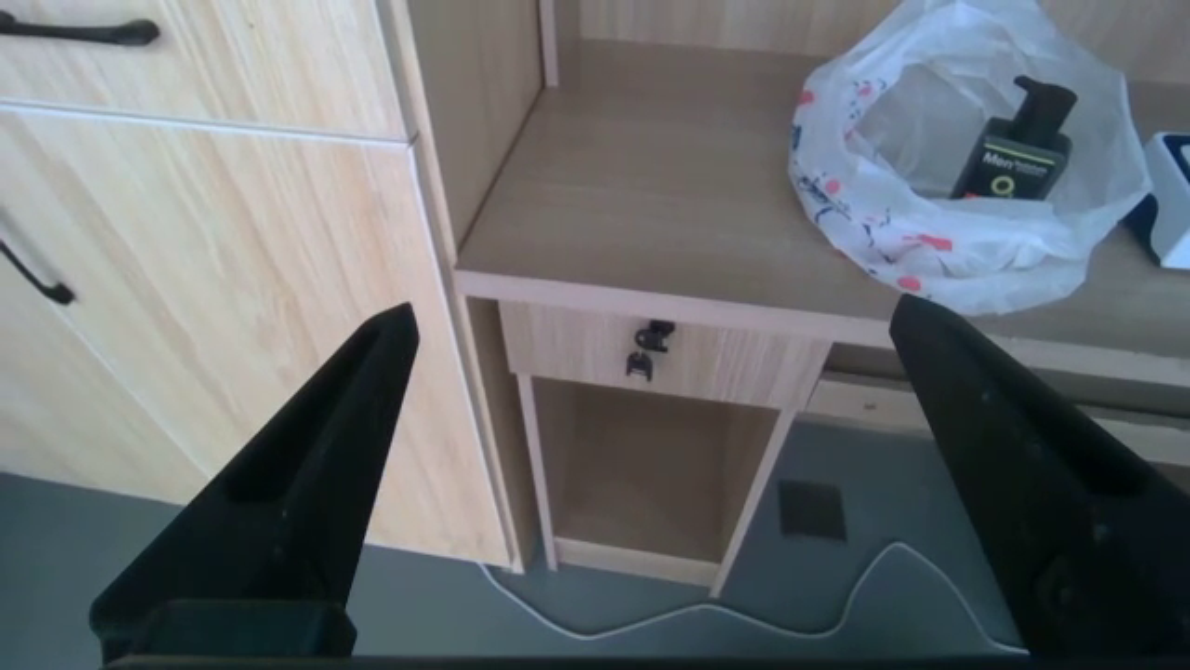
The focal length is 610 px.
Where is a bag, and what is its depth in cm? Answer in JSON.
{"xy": [932, 224], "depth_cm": 44.7}
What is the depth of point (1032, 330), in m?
0.458
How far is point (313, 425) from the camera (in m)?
0.095
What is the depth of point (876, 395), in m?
0.542
